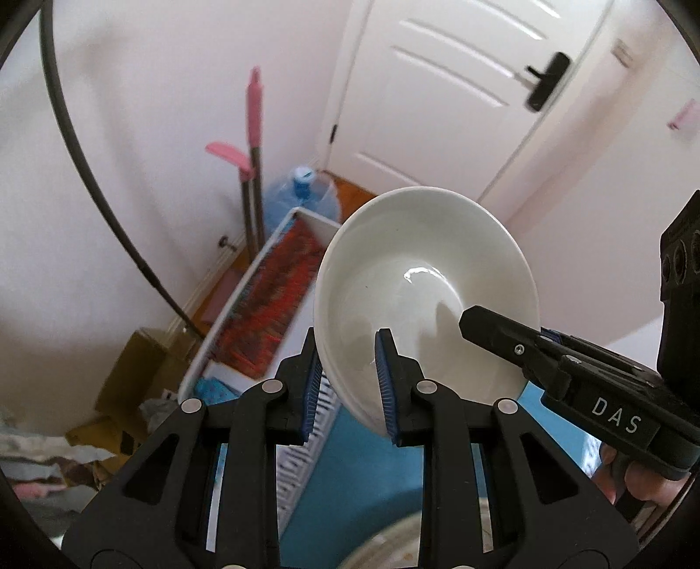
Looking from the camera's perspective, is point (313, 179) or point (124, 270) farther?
point (313, 179)

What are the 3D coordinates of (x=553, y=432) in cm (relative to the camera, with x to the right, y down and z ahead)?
(22.8, 17.1, 19.4)

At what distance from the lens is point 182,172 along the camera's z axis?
20.15 inches

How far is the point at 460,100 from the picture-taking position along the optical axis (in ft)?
2.624

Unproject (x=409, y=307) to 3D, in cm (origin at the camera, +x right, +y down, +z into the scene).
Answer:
(3.2, 1.5, 13.9)

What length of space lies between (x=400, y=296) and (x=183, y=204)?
65.8 cm

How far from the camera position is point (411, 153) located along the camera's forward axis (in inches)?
43.25

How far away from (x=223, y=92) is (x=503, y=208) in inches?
46.93

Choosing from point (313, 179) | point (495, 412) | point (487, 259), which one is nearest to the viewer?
point (495, 412)

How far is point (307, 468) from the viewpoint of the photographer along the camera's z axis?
0.155 m

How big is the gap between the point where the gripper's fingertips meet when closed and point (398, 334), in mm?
27

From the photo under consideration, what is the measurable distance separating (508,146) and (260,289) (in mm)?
1101

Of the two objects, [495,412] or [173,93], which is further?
[173,93]

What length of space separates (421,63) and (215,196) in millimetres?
878

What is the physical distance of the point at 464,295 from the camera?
0.478 ft

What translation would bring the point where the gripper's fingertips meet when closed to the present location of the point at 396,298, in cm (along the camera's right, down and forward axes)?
(2.5, -2.4, 0.7)

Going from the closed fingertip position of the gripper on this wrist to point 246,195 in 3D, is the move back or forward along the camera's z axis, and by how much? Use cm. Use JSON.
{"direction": "forward", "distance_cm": 27.1}

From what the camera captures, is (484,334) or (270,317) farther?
(270,317)

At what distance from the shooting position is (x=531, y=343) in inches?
3.02

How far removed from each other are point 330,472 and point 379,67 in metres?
1.194

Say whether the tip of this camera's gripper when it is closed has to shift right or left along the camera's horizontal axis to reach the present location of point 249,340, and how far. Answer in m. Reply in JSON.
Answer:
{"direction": "left", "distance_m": 0.071}

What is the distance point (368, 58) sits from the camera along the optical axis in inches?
31.70

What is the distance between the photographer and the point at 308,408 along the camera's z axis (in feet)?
0.238

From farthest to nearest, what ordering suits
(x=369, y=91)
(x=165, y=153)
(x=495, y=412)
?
(x=369, y=91) → (x=165, y=153) → (x=495, y=412)

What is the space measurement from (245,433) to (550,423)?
30.9cm

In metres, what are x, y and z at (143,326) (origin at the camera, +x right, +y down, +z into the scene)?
(-0.586, 0.138, 0.592)

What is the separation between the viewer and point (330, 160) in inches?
52.46
